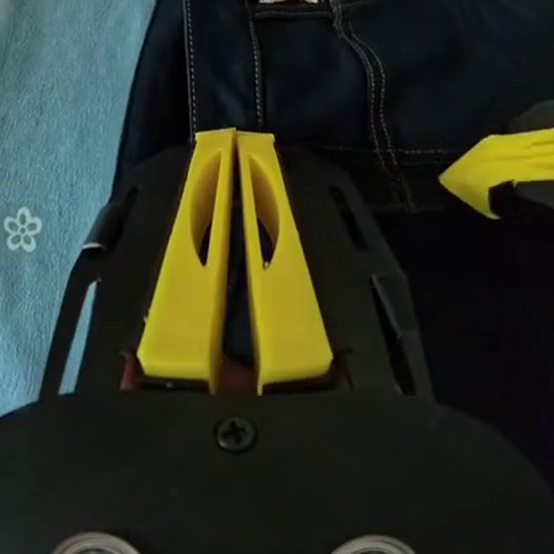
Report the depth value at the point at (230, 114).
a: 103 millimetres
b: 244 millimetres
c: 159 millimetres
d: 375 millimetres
c
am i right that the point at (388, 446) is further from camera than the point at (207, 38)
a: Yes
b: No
b
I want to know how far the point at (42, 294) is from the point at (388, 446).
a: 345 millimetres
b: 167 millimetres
b
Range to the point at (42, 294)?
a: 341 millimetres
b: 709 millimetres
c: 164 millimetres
c
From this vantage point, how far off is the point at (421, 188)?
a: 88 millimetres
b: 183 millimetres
b
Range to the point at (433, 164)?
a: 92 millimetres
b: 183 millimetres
b
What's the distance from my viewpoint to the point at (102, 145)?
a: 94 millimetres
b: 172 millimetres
b
